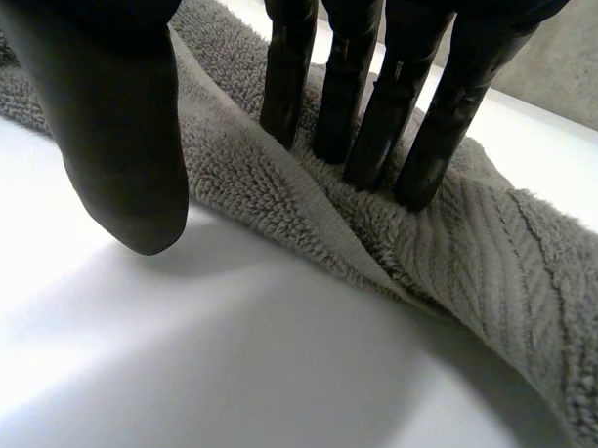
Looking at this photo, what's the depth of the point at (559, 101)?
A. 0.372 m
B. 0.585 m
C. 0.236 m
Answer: B
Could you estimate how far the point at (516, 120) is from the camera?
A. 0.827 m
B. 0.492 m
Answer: B
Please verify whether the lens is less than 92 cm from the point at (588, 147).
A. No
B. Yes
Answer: B
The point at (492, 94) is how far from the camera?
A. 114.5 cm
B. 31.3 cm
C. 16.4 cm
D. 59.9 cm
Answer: D
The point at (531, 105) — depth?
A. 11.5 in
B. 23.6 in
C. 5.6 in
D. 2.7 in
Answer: B
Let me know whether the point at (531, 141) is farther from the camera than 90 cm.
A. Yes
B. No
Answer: B
